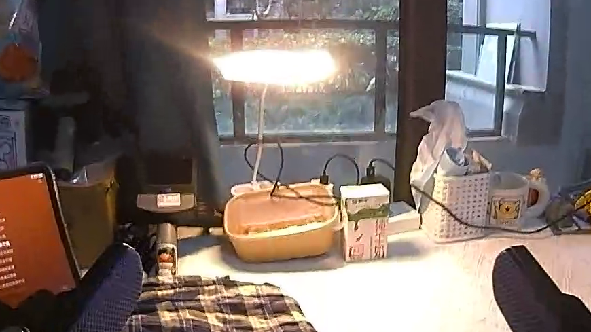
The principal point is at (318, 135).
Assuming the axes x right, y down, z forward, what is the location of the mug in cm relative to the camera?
(32.0, 12.0, 64.4)
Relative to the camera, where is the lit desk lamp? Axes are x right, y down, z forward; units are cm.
(-5.4, -7.9, 52.7)
